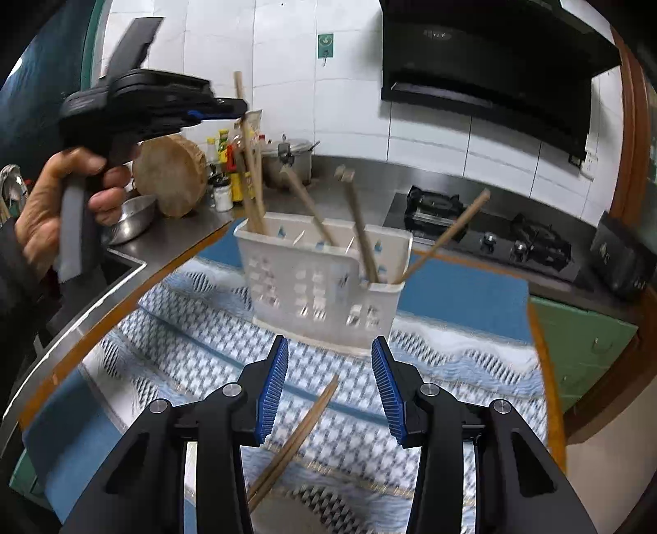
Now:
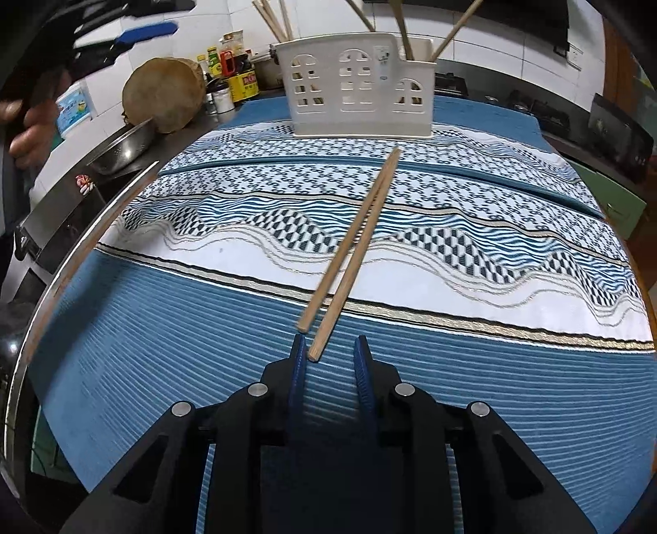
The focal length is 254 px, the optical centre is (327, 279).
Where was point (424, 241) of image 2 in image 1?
[312, 500]
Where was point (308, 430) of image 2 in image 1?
out of view
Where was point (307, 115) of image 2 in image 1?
[265, 307]
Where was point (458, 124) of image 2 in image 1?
[429, 315]
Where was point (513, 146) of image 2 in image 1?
[479, 352]
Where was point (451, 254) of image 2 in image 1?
[327, 515]
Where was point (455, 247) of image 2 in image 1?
[333, 511]
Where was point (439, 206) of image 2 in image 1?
[341, 469]
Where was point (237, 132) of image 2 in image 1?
[212, 277]
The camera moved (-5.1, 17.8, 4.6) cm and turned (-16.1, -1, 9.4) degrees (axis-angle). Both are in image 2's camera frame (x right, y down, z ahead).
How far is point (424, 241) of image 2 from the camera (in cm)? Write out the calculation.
Match in image 1: (312, 500)
Lens distortion: too large to triangulate
Depth ≈ 17.1 cm
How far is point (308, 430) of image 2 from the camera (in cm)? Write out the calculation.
Match in image 1: out of view, so can't triangulate
Depth ≈ 10.8 cm
